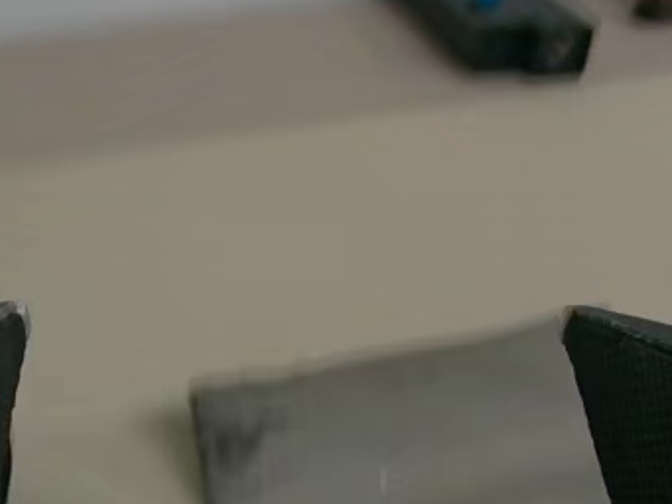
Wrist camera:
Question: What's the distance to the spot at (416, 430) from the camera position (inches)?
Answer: 11.3 inches

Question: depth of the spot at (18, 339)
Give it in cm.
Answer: 9.8 centimetres

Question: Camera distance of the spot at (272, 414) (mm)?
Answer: 281 millimetres

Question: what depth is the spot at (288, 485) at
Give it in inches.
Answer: 10.3 inches

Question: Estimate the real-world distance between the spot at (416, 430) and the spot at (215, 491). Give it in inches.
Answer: 3.0 inches

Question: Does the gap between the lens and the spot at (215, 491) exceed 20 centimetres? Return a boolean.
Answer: true

